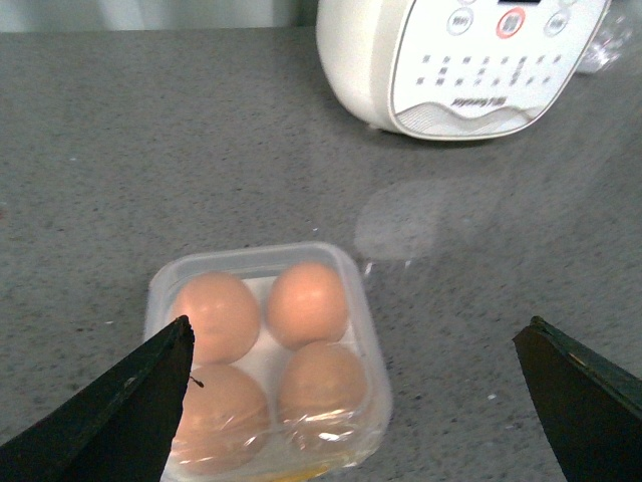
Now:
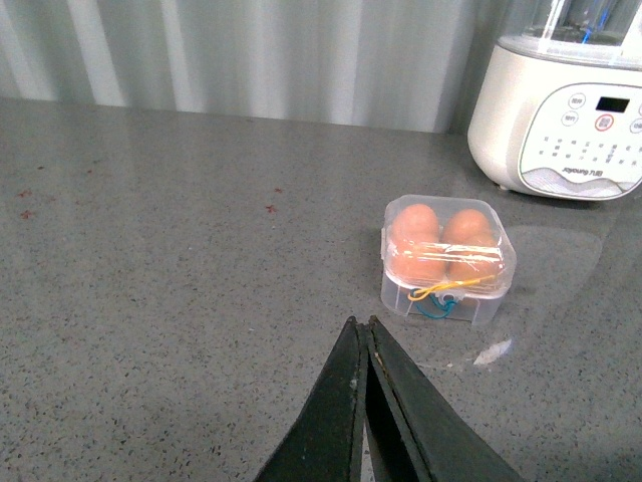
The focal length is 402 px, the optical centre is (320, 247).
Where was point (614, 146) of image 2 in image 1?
[523, 58]
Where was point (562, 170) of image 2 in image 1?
[451, 103]
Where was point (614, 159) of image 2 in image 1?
[522, 78]
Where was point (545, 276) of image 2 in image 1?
[442, 307]
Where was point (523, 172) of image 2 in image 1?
[397, 112]
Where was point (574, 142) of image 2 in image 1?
[467, 59]
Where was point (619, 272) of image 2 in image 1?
[535, 266]
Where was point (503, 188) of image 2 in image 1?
[372, 127]
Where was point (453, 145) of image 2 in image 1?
[303, 48]
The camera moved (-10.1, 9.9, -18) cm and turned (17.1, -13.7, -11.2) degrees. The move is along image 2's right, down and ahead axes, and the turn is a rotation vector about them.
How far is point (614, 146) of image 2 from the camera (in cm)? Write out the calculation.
In image 1: (523, 58)
Lens distortion: small
With the camera's turn undone = (523, 58) rotated by (-17.1, 13.7, 11.2) degrees = (665, 225)
Disparity in y = 225 - 146 = 79 px
Pixels from centre = 225 - 247 = -22 px
Depth = (focal length * move down - pixels from centre * move ahead) / disparity = (402 * 9.9 - (-22) * (-18)) / 79 = (3979.8 - 396) / 79 = 3583.8 / 79 = 45.4 cm
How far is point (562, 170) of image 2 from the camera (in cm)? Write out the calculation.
In image 1: (451, 103)
Lens distortion: small
With the camera's turn undone = (451, 103) rotated by (-17.1, 13.7, 11.2) degrees = (574, 259)
Disparity in y = 259 - 170 = 89 px
Pixels from centre = 259 - 247 = 12 px
Depth = (focal length * move down - pixels from centre * move ahead) / disparity = (402 * 9.9 - 12 * (-18)) / 89 = (3979.8 - (-216)) / 89 = 4195.8 / 89 = 47.1 cm
